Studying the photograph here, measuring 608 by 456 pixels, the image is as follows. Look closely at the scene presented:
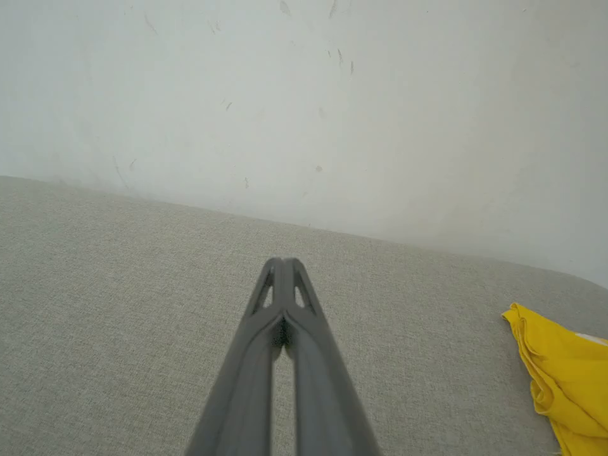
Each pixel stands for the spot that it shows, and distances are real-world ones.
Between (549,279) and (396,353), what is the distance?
0.288 meters

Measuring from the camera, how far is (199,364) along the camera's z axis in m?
0.231

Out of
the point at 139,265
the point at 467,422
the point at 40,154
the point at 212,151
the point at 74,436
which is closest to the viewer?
the point at 74,436

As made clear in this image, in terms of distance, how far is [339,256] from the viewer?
38.3 centimetres

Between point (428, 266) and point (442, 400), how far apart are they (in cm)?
18.2

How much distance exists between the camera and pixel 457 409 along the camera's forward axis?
0.762ft

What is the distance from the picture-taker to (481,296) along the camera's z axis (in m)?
0.354

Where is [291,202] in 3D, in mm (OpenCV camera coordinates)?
(-24, -45, 559)

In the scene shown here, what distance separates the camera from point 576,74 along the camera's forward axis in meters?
0.385

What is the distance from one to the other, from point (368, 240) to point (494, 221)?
0.766 ft

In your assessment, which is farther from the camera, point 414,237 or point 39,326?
point 414,237

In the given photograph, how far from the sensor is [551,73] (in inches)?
15.32

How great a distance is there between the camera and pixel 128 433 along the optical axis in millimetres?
187

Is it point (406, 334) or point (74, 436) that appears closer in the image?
point (74, 436)

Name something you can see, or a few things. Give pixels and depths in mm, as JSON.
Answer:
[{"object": "garment", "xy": [603, 387], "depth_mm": 232}]

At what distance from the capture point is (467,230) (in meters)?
0.530

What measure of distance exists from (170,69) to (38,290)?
0.362 meters

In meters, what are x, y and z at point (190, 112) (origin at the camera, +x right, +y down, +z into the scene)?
(-0.185, -0.188, 0.497)
